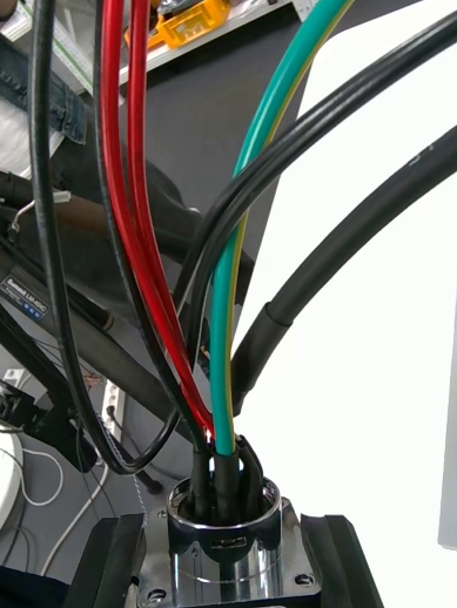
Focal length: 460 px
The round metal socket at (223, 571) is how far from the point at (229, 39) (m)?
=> about 3.104 m
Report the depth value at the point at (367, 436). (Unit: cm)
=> about 40.4 cm
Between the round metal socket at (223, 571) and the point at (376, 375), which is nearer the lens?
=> the round metal socket at (223, 571)
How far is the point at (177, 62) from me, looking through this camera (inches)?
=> about 117.3 in
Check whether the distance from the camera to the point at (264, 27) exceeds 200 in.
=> no
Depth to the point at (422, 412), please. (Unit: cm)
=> about 39.0 cm
